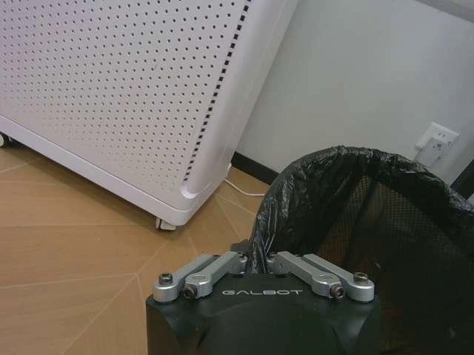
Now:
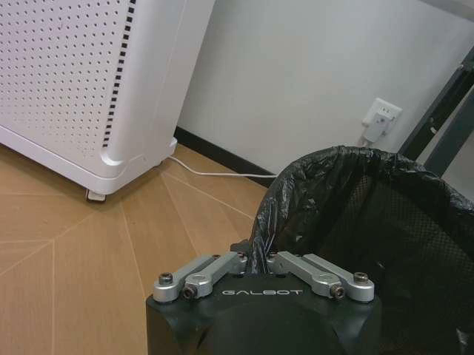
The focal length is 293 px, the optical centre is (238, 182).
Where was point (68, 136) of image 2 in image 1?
[148, 170]
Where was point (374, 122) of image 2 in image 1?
[429, 146]
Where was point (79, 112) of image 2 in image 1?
[163, 148]
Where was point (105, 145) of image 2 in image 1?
[185, 179]
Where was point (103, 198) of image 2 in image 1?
[174, 228]
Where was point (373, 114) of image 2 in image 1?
[428, 138]
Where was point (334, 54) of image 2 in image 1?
[390, 79]
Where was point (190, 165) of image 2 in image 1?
[239, 186]
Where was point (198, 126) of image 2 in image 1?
[244, 146]
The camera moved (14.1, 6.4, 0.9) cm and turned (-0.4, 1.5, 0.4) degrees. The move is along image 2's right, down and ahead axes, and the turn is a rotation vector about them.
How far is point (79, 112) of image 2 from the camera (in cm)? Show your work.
Same point in image 1: (163, 148)
Lens distortion: small
With the camera's turn undone = (163, 148) rotated by (0.4, -1.5, -0.4) degrees = (154, 146)
Disparity in x = 154 − 79 = 75 px
Pixels from centre = 154 − 238 = -84 px
Depth = (focal length × move right − pixels from centre × move ahead) / disparity = (293 × 14.1 − (-84) × 0.9) / 75 = (4131.3 − (-75.6)) / 75 = 4206.9 / 75 = 56.1 cm
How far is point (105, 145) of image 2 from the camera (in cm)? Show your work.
Same point in image 1: (185, 179)
Lens distortion: small
With the camera's turn undone = (185, 179) rotated by (0.4, -1.5, -0.4) degrees = (177, 177)
Disparity in x = 177 − 105 = 72 px
Pixels from centre = 177 − 238 = -61 px
Depth = (focal length × move right − pixels from centre × move ahead) / disparity = (293 × 14.1 − (-61) × 0.9) / 72 = (4131.3 − (-54.9)) / 72 = 4186.2 / 72 = 58.1 cm
